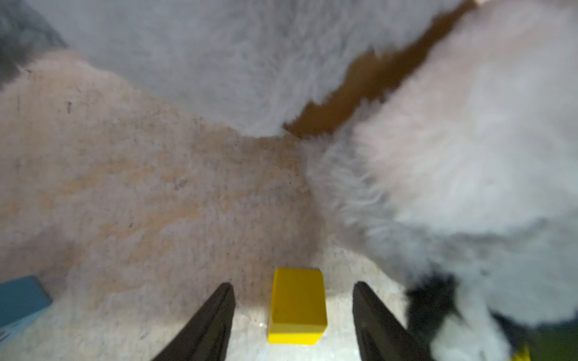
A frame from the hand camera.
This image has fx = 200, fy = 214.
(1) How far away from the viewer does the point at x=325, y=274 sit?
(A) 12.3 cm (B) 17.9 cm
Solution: A
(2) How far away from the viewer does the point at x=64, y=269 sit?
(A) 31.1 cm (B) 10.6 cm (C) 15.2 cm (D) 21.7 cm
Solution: B
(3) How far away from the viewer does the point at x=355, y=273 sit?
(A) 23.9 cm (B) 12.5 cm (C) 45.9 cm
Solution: B
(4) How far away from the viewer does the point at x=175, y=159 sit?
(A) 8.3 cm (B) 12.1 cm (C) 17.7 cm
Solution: B
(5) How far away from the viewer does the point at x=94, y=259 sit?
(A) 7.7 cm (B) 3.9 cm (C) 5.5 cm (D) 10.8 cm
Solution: D
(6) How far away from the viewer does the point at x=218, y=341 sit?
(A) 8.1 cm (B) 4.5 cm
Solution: A
